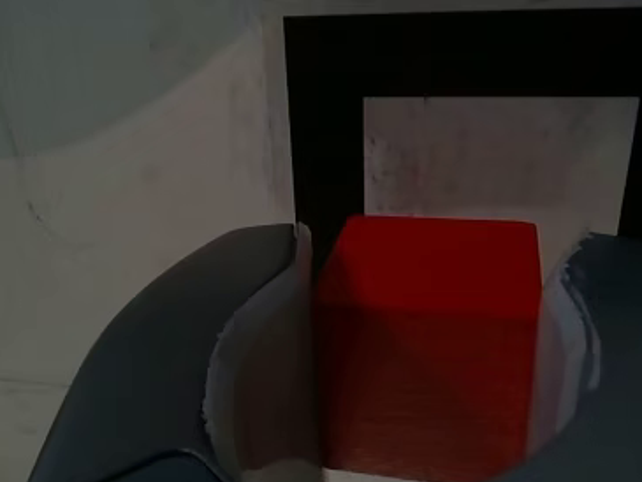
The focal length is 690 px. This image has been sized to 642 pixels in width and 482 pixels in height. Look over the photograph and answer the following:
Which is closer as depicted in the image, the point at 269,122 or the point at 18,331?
the point at 269,122

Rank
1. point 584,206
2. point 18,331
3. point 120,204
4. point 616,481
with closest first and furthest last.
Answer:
point 616,481 < point 584,206 < point 120,204 < point 18,331

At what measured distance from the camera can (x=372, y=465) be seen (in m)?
0.115

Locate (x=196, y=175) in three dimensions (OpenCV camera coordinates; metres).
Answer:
(-0.033, -0.017, 0.182)

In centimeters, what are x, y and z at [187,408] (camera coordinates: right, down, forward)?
(-1.5, 1.9, 7.6)

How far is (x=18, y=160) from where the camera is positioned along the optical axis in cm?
19.1

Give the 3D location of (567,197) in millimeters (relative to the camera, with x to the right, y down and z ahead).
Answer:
(59, -10, 165)

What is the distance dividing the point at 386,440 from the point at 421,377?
0.55 inches

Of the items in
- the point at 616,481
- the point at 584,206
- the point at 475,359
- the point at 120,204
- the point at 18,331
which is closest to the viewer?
the point at 616,481

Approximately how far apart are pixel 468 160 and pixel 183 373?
10.6 cm

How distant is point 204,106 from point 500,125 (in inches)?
2.83

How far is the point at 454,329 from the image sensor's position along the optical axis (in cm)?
10.4

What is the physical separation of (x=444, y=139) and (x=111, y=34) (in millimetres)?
85

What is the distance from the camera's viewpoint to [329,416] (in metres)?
0.114

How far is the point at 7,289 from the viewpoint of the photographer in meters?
0.209

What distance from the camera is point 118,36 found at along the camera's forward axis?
0.172 metres

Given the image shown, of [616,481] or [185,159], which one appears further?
[185,159]

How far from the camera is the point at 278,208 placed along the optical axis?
181 millimetres

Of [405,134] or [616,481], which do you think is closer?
[616,481]

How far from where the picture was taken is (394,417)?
0.364ft

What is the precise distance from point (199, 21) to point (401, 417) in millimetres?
107

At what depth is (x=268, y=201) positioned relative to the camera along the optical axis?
0.181 meters
